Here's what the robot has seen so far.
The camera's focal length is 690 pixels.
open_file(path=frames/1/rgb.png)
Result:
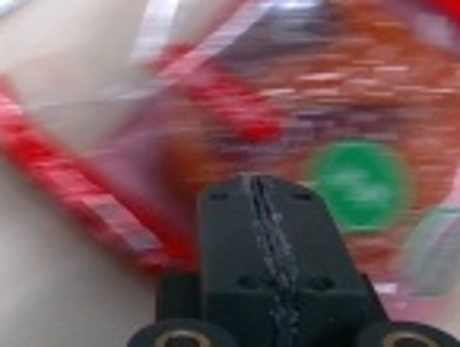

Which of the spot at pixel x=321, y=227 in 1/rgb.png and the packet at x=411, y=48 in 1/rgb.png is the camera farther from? the packet at x=411, y=48 in 1/rgb.png
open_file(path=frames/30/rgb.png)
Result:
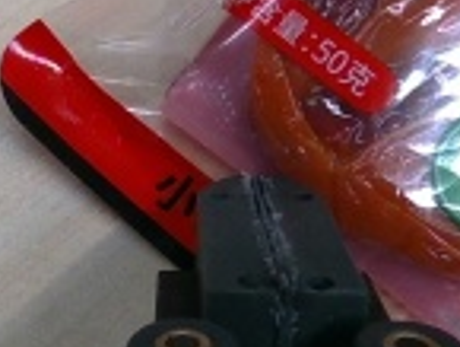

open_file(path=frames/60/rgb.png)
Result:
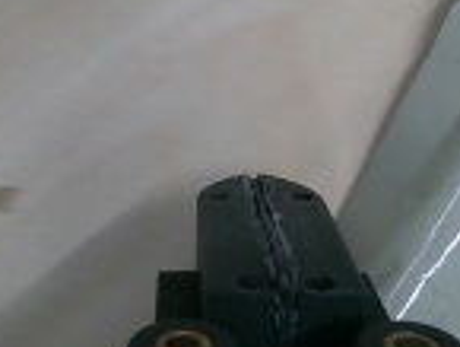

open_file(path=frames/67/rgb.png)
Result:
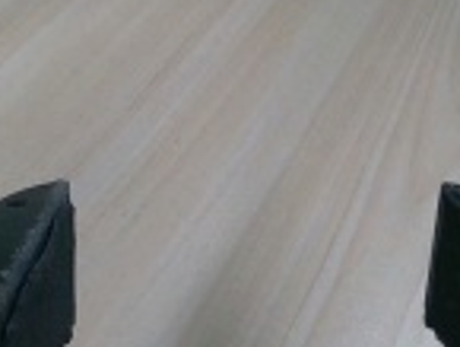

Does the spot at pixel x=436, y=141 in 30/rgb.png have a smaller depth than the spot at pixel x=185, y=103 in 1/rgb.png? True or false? true
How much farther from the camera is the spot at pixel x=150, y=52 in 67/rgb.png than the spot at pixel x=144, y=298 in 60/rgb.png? 9.3 cm
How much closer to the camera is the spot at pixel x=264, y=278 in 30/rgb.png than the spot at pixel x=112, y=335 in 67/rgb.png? 8.2 cm
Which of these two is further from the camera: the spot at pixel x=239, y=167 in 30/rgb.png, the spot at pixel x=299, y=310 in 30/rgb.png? the spot at pixel x=239, y=167 in 30/rgb.png
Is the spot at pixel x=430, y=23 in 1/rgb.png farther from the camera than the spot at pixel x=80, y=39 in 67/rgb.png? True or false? false
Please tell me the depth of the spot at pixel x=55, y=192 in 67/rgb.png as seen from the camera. ~9.5 cm
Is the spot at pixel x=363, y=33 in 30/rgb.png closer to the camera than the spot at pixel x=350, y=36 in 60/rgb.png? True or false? true
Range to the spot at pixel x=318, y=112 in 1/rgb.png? ~13.7 cm
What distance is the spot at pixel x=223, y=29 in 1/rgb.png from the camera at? ~15.6 cm
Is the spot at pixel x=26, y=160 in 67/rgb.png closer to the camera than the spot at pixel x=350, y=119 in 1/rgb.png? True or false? false
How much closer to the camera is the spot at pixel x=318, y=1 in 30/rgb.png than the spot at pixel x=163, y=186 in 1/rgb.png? 4.4 cm
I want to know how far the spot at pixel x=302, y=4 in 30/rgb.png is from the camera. ~9.8 cm
